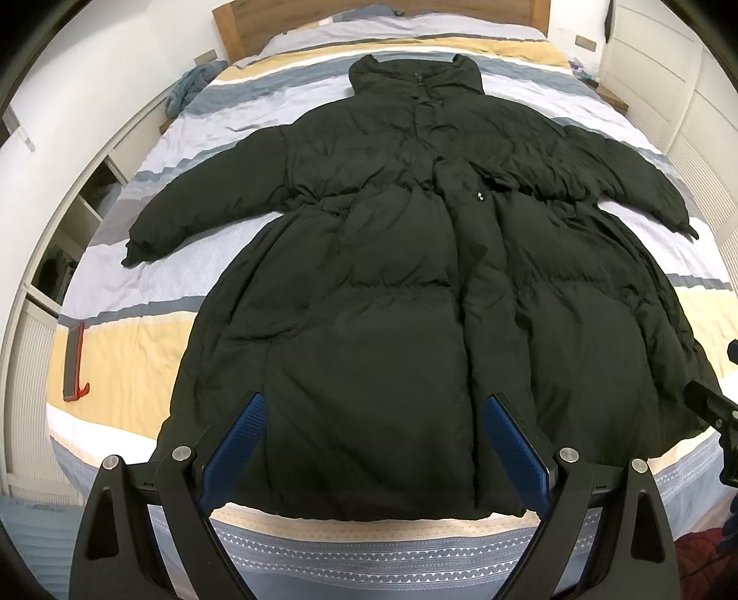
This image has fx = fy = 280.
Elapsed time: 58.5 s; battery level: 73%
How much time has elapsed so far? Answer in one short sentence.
58.5 seconds have elapsed.
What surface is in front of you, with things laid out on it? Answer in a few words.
A bed with striped bedding
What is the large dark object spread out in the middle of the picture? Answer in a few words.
A long puffer coat
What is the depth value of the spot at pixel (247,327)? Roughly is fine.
24 centimeters, roughly.
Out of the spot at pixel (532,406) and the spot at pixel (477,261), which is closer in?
Closer: the spot at pixel (532,406)
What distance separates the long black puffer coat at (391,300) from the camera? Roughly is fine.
Approximately 22 centimeters.
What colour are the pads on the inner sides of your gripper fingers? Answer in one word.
Blue
